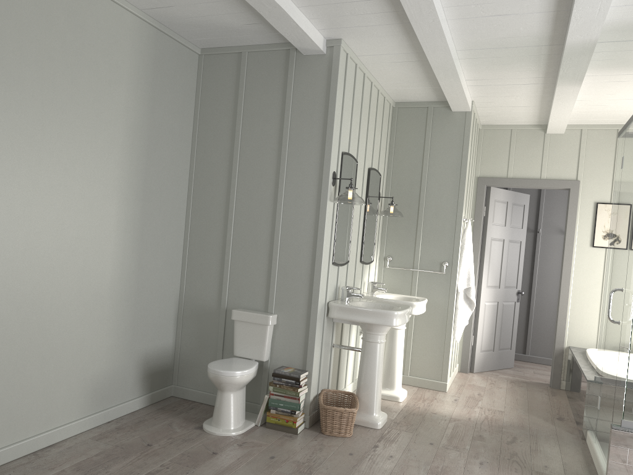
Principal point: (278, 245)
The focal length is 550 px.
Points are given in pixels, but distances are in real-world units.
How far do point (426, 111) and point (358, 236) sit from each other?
5.21 feet

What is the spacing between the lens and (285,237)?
4.02m

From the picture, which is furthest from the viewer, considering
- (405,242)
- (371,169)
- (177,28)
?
(405,242)

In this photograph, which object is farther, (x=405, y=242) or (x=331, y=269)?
(x=405, y=242)

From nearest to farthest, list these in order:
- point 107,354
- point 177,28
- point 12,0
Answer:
point 12,0, point 107,354, point 177,28

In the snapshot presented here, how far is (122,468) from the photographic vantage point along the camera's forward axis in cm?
303

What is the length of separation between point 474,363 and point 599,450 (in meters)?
2.43

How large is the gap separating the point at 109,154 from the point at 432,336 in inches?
136

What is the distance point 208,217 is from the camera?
14.1ft

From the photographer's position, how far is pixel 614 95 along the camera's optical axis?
4632 mm

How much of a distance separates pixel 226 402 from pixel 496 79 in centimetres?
332

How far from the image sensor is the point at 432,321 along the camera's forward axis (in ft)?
17.4

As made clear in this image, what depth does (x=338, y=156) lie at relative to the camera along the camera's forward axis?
13.2 ft

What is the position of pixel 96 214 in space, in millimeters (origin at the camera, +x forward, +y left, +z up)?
(3451, 1150, 197)

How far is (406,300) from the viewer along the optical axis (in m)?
5.07

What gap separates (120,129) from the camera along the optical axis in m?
3.58

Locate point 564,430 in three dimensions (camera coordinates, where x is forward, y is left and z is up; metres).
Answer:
(4.39, -2.29, -1.48)

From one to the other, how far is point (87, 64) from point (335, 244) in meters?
2.07

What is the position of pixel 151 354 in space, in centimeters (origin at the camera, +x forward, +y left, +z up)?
(411, 95, -82)

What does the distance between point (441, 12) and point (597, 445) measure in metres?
3.08

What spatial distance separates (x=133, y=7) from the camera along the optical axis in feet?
11.7

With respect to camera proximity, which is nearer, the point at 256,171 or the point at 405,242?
the point at 256,171

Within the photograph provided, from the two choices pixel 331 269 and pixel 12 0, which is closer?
pixel 12 0
